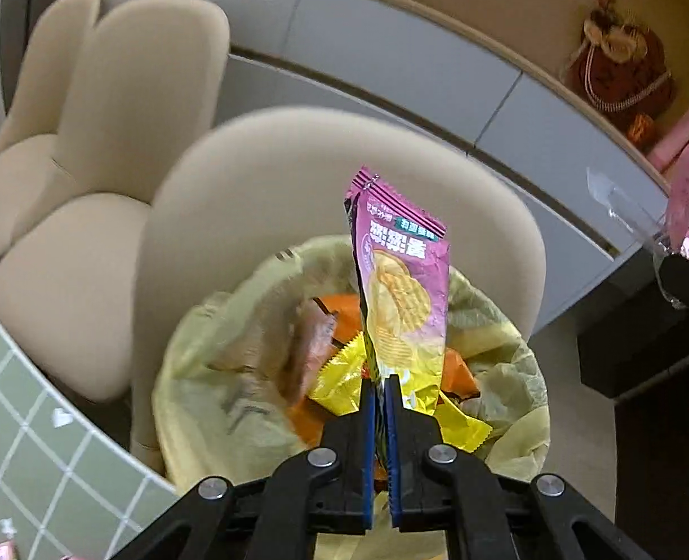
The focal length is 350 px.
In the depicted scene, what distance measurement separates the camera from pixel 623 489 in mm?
1034

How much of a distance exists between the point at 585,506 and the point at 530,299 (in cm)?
28.4

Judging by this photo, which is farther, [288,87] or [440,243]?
[288,87]

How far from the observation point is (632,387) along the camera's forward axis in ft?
4.20

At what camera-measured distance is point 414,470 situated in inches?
2.93

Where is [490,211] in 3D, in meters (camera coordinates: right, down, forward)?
(0.122, -0.060, 0.270)

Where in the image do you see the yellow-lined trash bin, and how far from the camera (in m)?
(199, 375), 0.188 m

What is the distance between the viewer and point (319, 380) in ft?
0.70

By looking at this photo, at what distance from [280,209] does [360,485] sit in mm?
203

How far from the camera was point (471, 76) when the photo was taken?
489 millimetres

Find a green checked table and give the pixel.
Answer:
(13, 454)

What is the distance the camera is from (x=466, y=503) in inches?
2.23

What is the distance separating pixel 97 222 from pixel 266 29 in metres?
0.55

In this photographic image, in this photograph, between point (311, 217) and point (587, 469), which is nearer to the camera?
point (311, 217)

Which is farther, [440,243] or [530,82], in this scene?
[530,82]

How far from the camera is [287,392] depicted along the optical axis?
20.3 cm

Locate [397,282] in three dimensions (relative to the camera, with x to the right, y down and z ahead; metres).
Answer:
(0.022, 0.001, 0.144)

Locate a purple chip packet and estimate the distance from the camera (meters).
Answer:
(405, 285), 0.146 meters

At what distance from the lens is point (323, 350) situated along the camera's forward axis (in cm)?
22.4

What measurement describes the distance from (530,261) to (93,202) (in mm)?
887
